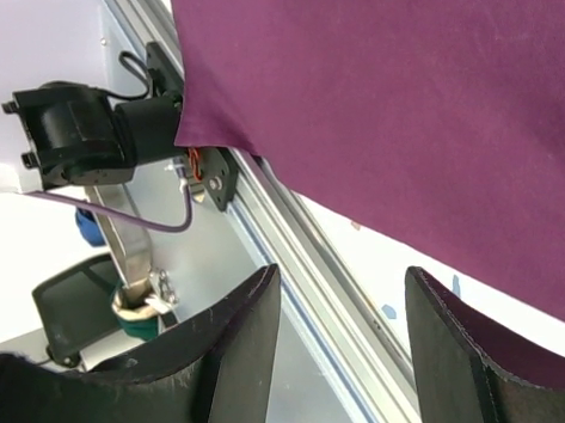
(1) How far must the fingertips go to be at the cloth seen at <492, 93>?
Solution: approx. 0.103m
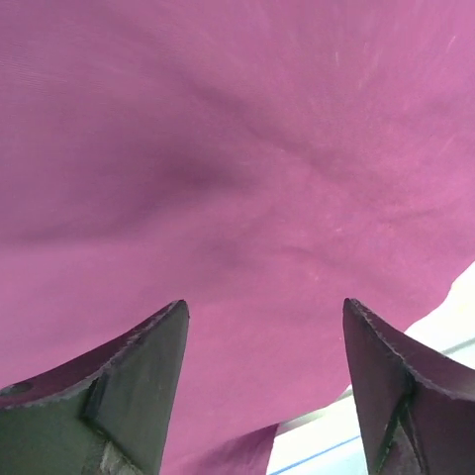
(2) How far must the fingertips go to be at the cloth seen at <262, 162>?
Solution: approx. 0.074m
